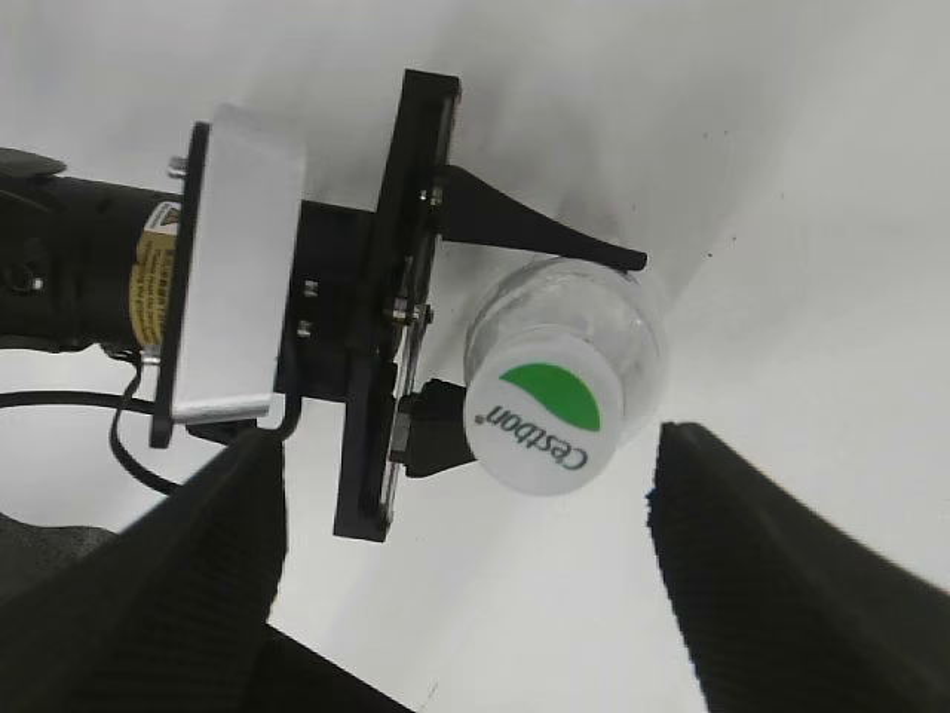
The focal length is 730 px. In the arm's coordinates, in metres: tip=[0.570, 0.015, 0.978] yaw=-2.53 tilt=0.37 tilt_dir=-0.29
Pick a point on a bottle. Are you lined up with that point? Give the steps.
Bottle: pixel (566, 345)
Where the gripper would land: (498, 438)
Offset right in the picture ≈ 0.013 m
Offset up in the picture ≈ 0.019 m
Picture right, in the arm's axes = (cos(yaw), sin(yaw)) = (cos(-2.53), sin(-2.53)) = (-0.819, -0.574)
Picture up, in the arm's axes = (-sin(yaw), cos(yaw)) = (0.574, -0.819)
Move = offset right × picture right + offset up × picture up = 0.013 × (-0.819, -0.574) + 0.019 × (0.574, -0.819) = (0.000, -0.023) m
Goal = tip + move = (0.570, 0.015) + (0.000, -0.023) = (0.570, -0.008) m
Distance to move = √(0.000² + (-0.023)²) = 0.023 m
Lined up (within 0.02 m)? 0.023 ≥ 0.02, so no
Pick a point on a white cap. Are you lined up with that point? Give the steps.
White cap: pixel (545, 397)
Where the gripper would land: (498, 438)
Offset right in the picture ≈ 0.009 m
Offset up in the picture ≈ 0.009 m
Picture right, in the arm's axes = (cos(yaw), sin(yaw)) = (cos(-2.53), sin(-2.53)) = (-0.819, -0.574)
Picture up, in the arm's axes = (-sin(yaw), cos(yaw)) = (0.574, -0.819)
Move = offset right × picture right + offset up × picture up = 0.009 × (-0.819, -0.574) + 0.009 × (0.574, -0.819) = (-0.002, -0.013) m
Goal = tip + move = (0.570, 0.015) + (-0.002, -0.013) = (0.568, 0.002) m
Distance to move = √((-0.002)² + (-0.013)²) = 0.013 m
Lined up (within 0.02 m)? 0.013 < 0.02, so yes
